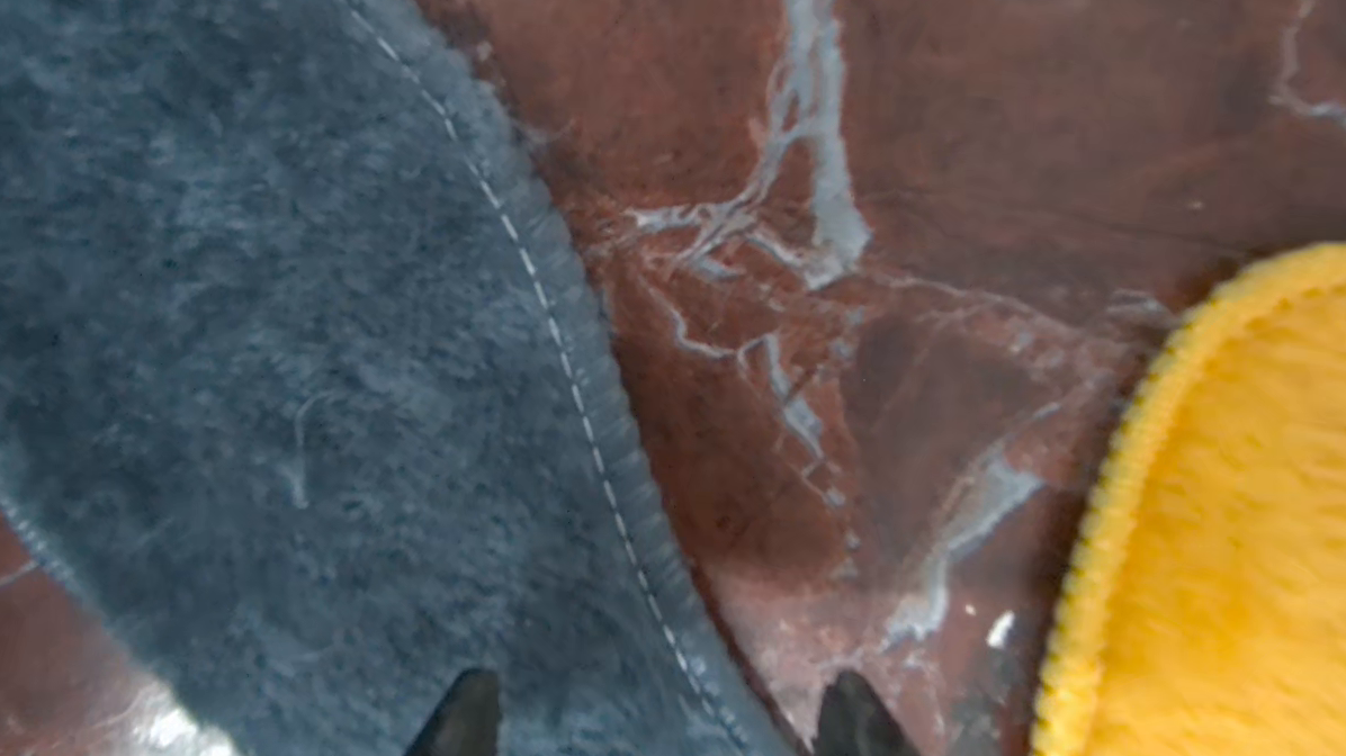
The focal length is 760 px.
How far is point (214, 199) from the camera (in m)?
0.099
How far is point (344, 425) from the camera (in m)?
0.103
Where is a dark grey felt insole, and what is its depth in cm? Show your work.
Position in the image: (253, 302)
Opposite edges: (12, 518), (566, 235)
Apparent size = √((566 - 12)² + (518 - 235)²) = 622 px
Physical size ≈ 8.7 cm
Distance = focal length · physical size / apparent size = 760 · 8.7 / 622 = 10.6 cm
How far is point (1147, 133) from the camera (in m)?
0.102
